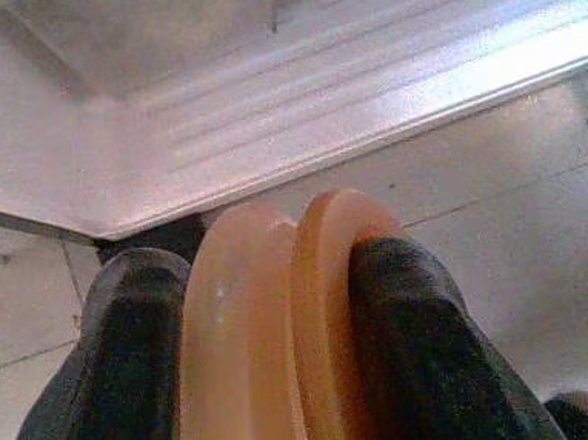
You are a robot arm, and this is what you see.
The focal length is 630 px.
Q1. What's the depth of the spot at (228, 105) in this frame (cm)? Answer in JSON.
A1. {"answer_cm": 56.3}

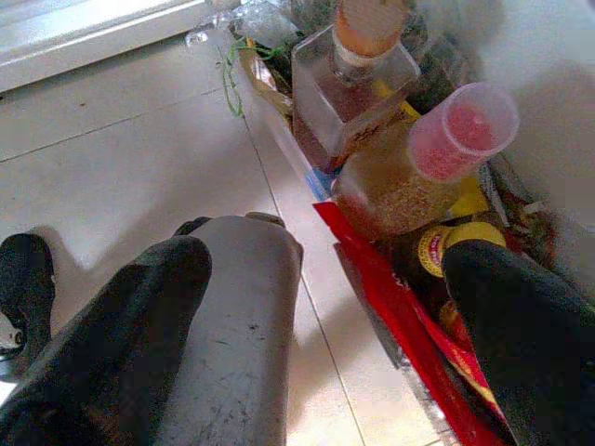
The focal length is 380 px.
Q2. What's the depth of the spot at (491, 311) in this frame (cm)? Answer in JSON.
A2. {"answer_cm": 8.0}

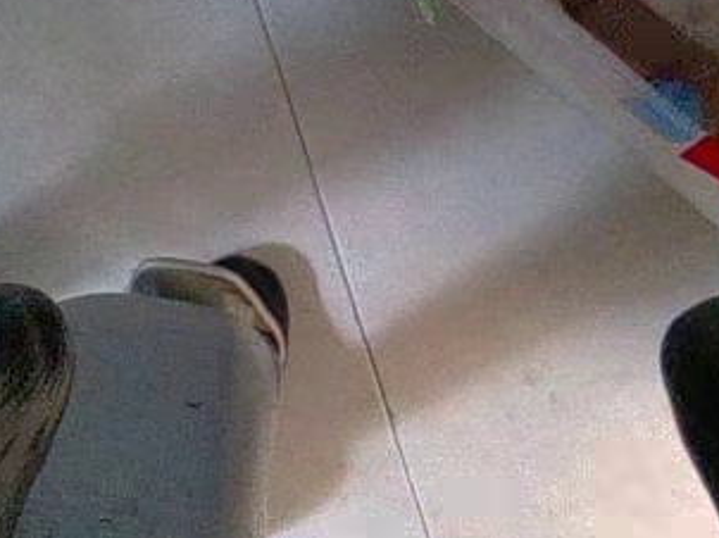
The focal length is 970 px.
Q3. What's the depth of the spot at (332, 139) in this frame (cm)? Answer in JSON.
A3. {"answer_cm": 62.6}

